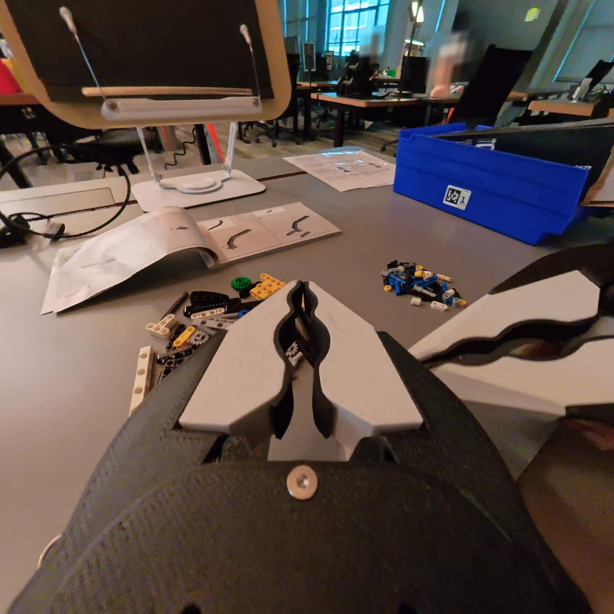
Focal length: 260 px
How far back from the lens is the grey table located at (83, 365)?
8.2 in
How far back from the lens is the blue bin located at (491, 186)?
14.8 in
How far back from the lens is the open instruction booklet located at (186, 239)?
11.5 in
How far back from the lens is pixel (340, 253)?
13.6 in
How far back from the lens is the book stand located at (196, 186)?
19.1 in
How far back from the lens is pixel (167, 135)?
135.8 in
